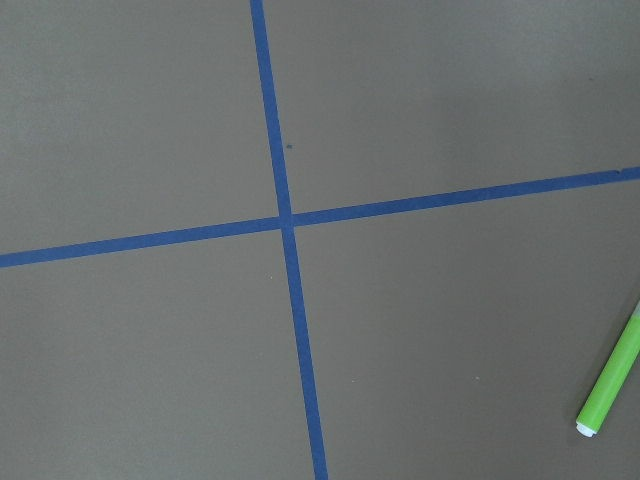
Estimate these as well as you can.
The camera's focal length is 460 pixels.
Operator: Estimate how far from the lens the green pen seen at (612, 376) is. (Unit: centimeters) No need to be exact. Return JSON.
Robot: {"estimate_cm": 35}
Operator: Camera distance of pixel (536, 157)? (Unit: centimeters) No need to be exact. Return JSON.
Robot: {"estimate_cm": 37}
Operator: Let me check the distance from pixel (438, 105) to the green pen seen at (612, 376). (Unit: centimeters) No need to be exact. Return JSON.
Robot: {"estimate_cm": 25}
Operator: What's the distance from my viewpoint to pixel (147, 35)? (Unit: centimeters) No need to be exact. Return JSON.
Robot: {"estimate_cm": 37}
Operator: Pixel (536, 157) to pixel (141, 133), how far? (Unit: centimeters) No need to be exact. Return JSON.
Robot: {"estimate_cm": 32}
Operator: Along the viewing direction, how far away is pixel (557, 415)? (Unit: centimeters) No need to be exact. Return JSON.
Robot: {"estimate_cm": 36}
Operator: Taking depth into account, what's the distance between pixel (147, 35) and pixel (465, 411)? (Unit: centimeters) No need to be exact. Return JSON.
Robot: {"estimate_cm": 39}
